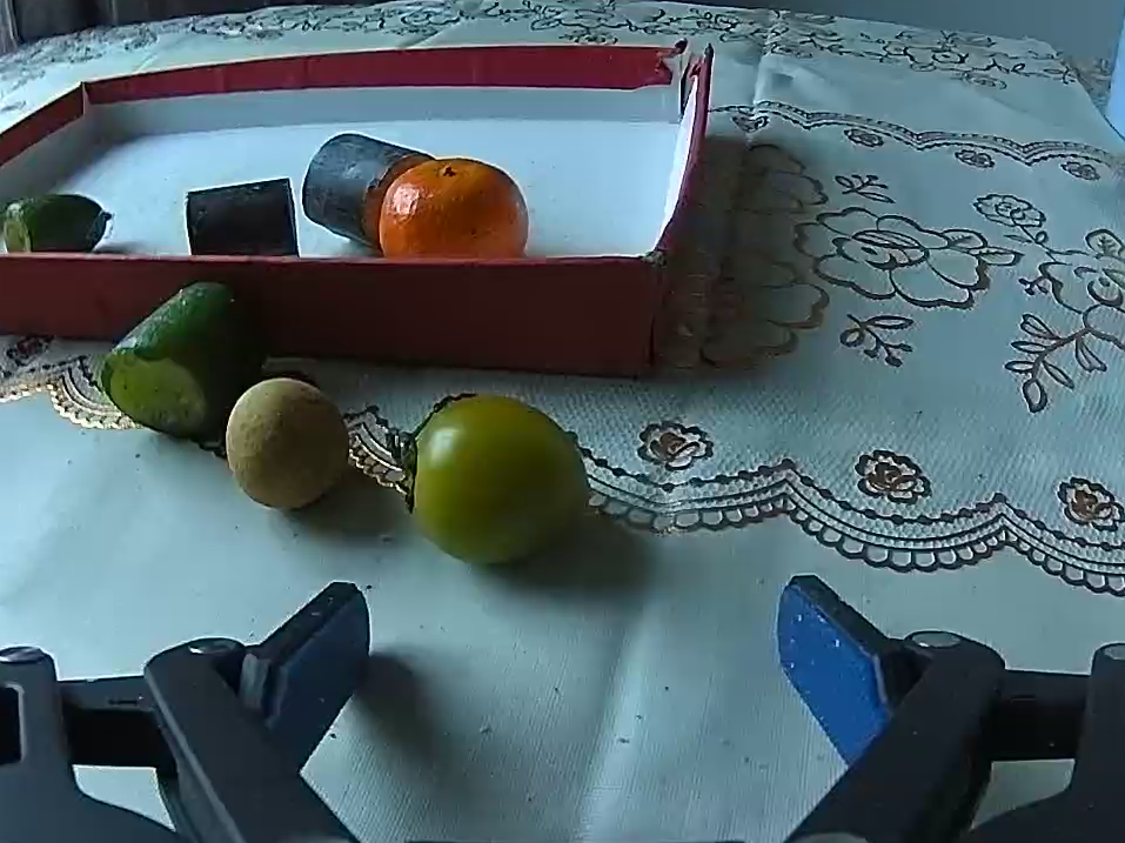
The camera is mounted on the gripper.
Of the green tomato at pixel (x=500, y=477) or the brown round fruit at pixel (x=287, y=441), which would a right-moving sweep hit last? The green tomato
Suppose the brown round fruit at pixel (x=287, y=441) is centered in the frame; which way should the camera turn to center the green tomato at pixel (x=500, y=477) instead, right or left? Right
